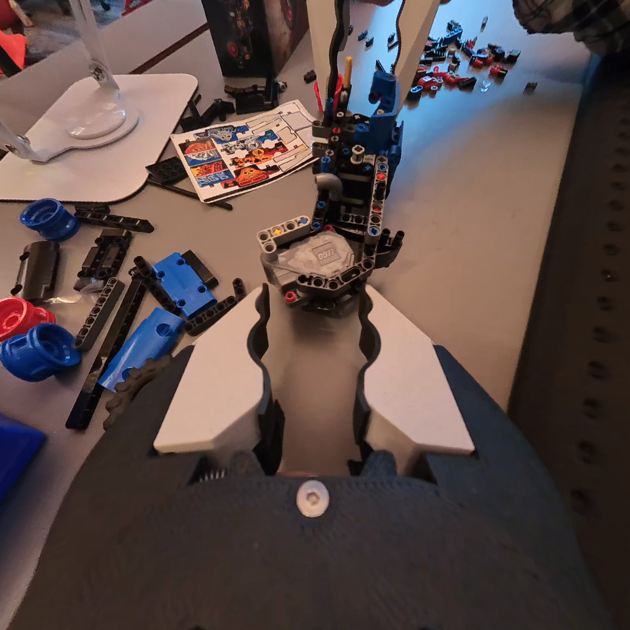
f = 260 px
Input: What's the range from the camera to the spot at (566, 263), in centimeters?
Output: 17 cm from the camera.
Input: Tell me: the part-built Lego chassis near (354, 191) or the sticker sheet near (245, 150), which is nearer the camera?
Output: The part-built Lego chassis is closer.
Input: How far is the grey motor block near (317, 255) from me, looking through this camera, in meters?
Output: Approximately 0.15 m.
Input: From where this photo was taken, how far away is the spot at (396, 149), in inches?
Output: It's 7 in away.
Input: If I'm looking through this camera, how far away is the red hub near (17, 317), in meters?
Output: Around 0.18 m.
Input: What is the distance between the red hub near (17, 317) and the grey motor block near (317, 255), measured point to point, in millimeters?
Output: Around 207 mm, point to point.
